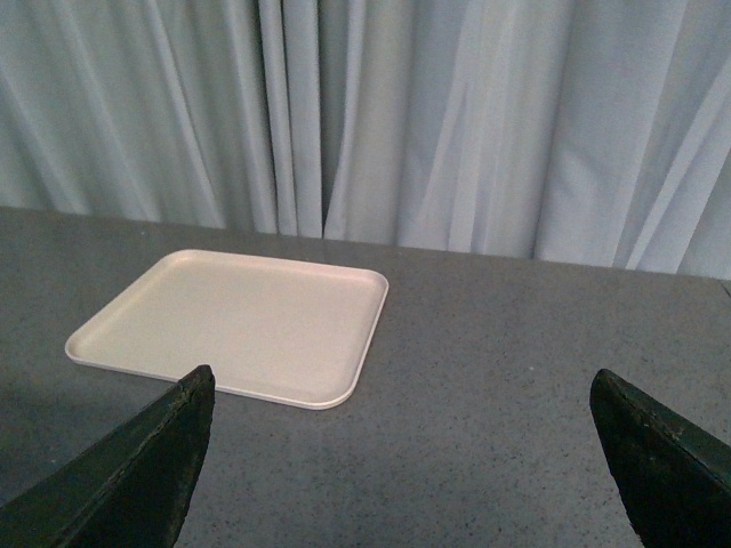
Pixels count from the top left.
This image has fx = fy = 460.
Can you tell how far the spot at pixel <194, 185> is from the camera? In cm, please.

67.3 cm

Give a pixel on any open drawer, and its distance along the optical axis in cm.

not in the image

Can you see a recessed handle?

nope

From where this photo was taken, how far away is the spot at pixel <82, 387>? In cm, please.

43.0 cm

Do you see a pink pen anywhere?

nope

If I'm looking through this camera, how far away is the pale curtain @ <458, 126>? In cm, please.

52.2 cm

